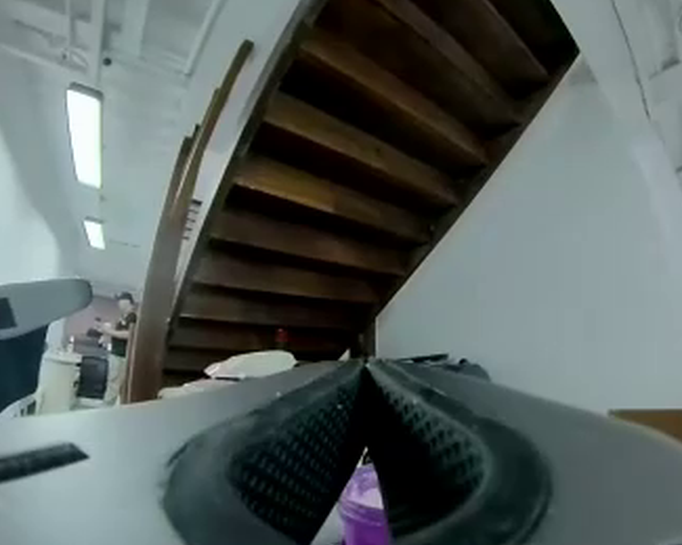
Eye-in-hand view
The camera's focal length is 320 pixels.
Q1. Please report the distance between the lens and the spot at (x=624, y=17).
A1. Around 0.751 meters

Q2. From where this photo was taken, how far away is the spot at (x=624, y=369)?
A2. Around 1.037 meters

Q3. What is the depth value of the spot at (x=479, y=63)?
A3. Around 1.178 meters

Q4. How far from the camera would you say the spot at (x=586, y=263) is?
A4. Around 1.193 meters

